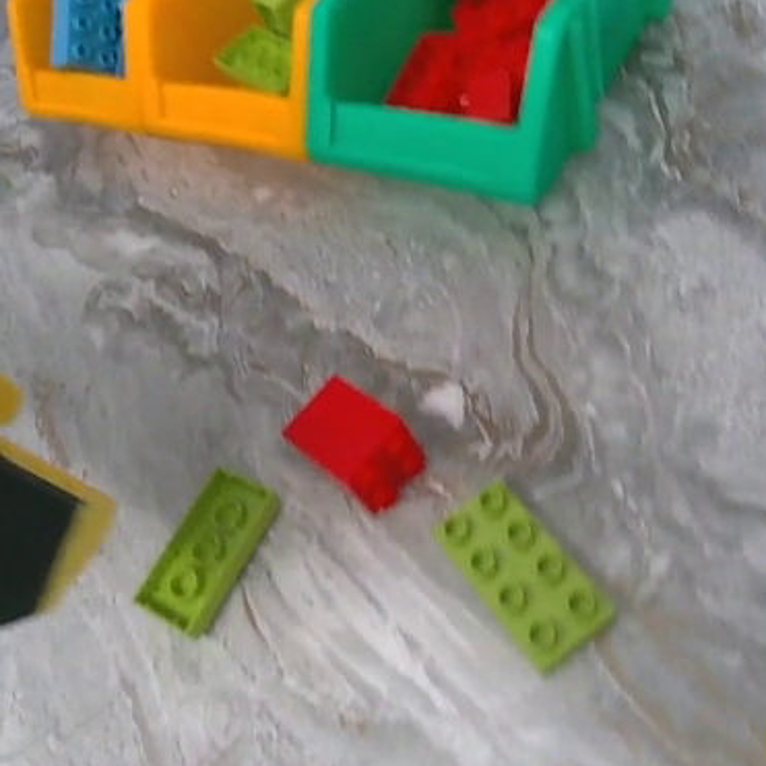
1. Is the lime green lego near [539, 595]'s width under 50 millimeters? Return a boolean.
true
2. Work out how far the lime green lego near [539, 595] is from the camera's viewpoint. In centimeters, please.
The depth is 26.7 centimeters.
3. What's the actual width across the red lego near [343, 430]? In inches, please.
I'd estimate 1.2 inches.
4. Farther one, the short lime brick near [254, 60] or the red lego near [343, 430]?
The short lime brick, by depth.
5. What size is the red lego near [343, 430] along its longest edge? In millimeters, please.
Roughly 48 millimeters at its longest.
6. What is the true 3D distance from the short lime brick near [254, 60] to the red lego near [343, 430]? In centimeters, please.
Estimated: 24.6 centimeters.
